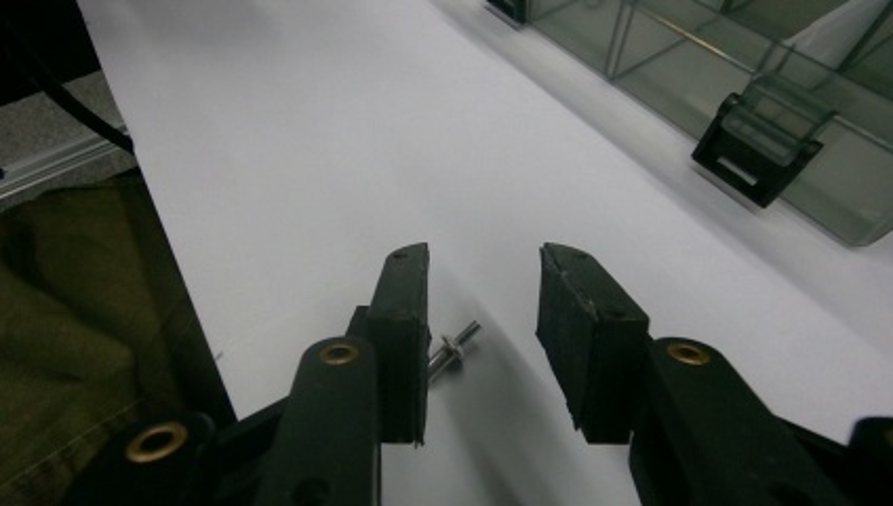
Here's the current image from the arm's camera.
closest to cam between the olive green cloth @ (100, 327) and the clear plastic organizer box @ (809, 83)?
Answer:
clear plastic organizer box
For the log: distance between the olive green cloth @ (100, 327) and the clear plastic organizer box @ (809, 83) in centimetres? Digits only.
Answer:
28.0
